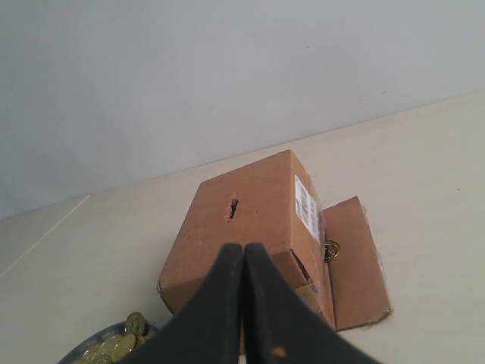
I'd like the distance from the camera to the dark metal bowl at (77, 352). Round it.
about 47 cm
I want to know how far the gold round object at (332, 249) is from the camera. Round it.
about 42 cm
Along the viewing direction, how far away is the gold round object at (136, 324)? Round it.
about 46 cm
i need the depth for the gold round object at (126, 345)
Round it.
about 44 cm
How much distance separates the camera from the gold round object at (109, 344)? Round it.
about 46 cm
